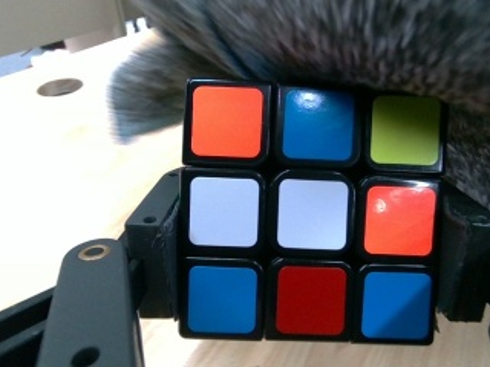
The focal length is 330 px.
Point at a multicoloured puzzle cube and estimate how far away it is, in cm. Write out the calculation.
Location: (314, 161)
Opposite edges: (181, 207), (438, 221)
Size in the image = sqrt((438 - 181)^2 + (221 - 207)^2) = 257 px
Physical size: about 6.3 cm
Distance = focal length * physical size / size in the image = 330 * 6.3 / 257 = 8.1 cm
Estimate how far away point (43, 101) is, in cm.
35.2
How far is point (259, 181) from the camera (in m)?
0.08
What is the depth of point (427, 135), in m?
0.08
